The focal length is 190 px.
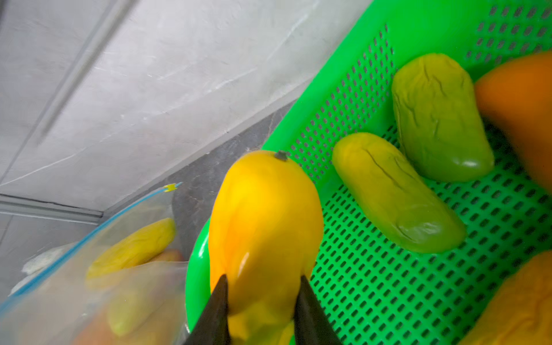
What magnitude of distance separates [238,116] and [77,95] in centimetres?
24.9

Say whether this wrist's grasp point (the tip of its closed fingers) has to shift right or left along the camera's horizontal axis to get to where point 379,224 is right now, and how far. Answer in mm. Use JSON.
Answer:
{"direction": "right", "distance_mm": 95}

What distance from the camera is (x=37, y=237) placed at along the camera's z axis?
0.556 meters

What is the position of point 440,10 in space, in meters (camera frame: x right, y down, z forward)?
(0.142, -0.123, 0.156)

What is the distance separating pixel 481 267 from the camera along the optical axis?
0.148 m

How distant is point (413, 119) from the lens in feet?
0.558

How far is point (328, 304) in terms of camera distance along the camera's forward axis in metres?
0.199

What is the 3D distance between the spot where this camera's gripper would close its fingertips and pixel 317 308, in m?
0.040

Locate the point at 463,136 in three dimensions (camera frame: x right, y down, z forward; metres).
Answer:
(0.149, -0.026, 0.145)

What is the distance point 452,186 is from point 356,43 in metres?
0.145

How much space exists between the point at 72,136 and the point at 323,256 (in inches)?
18.92

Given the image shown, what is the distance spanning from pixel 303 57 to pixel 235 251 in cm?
29.5

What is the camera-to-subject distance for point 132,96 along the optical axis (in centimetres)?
30.9

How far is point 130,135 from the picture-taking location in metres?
0.381

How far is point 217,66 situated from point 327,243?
268 mm

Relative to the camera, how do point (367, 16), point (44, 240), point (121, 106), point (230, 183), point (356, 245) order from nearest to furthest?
1. point (230, 183)
2. point (367, 16)
3. point (356, 245)
4. point (121, 106)
5. point (44, 240)

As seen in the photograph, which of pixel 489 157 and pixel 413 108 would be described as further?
pixel 413 108

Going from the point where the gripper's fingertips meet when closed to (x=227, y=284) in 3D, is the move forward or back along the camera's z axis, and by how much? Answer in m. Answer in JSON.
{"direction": "back", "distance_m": 0.027}

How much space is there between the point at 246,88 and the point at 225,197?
0.274 metres

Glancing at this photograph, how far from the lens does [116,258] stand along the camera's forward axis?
25.8 cm

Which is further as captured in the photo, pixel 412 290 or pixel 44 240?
pixel 44 240

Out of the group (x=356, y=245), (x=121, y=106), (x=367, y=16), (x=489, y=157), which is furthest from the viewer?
(x=121, y=106)

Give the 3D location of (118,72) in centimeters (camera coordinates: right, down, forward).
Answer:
(-20.8, -13.4, 27.4)

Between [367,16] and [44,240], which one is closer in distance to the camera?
[367,16]

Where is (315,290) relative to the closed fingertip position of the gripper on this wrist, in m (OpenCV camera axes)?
(0.053, 0.067, 0.113)

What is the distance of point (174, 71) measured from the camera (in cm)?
28.1

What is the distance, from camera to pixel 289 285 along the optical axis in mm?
71
